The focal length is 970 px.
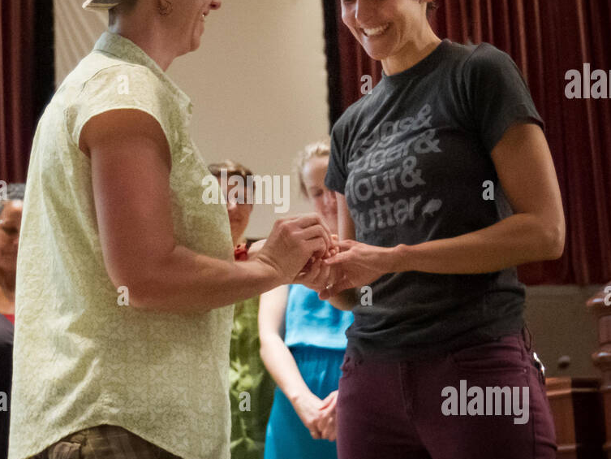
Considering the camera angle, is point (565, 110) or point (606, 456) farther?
point (565, 110)

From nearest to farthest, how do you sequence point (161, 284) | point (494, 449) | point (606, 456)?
1. point (161, 284)
2. point (494, 449)
3. point (606, 456)

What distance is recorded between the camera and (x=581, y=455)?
2.18 meters

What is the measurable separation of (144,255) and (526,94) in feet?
1.97

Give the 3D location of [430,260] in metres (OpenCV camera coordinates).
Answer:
(0.17, 0.04, 1.30)

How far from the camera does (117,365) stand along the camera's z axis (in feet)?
3.44

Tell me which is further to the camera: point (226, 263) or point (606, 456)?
point (606, 456)

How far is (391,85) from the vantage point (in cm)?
148

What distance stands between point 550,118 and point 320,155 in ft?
6.33

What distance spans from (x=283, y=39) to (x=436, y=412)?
278 centimetres

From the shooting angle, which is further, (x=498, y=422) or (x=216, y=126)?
(x=216, y=126)

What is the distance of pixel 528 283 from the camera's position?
394 cm

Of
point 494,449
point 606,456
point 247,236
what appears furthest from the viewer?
point 247,236

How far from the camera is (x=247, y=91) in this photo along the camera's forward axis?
149 inches

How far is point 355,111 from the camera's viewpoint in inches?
61.2

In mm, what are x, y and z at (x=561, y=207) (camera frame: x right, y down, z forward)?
(345, -30, 1332)

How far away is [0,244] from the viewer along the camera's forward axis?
2.29 metres

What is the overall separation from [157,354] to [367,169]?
496 millimetres

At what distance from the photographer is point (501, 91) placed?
1.33 metres

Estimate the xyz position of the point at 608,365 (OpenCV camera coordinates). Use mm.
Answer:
(591, 264, 1929)

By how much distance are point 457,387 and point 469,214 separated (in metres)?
0.24

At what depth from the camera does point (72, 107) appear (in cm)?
108
